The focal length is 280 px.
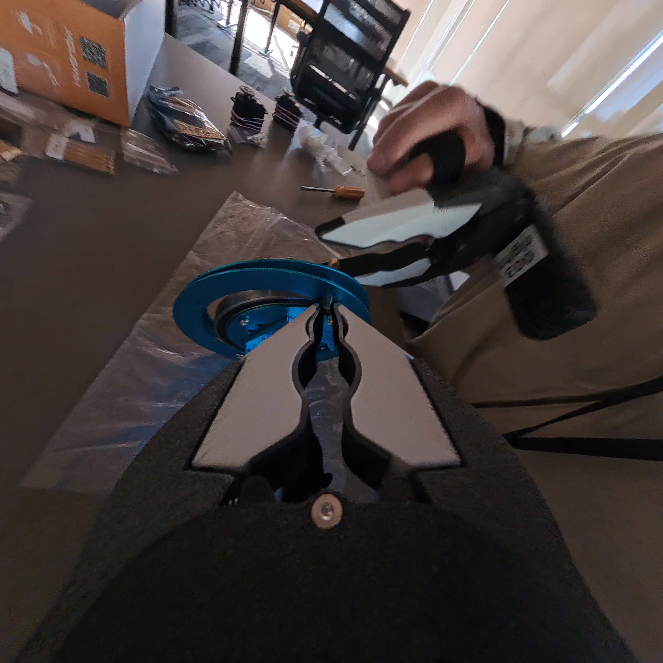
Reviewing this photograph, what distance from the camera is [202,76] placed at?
455mm

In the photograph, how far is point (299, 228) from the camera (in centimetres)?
35.7

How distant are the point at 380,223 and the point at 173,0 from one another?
2.80 metres

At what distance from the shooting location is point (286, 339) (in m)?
0.10

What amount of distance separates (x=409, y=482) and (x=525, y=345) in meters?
0.31

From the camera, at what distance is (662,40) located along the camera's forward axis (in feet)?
5.51

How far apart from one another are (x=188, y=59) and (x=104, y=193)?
1.301 ft

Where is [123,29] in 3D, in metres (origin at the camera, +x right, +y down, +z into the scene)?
(-0.179, -0.261, 0.240)

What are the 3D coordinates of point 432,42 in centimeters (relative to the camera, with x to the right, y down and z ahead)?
(146.4, -416.8, 401.9)

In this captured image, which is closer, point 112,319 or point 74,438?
point 74,438

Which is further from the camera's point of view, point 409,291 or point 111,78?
point 409,291

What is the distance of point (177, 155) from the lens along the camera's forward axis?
1.040 feet

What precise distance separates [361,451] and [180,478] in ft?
0.14

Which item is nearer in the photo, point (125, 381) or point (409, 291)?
point (125, 381)

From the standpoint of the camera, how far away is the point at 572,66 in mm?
2122

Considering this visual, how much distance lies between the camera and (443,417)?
7.5 cm

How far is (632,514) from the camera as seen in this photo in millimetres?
195
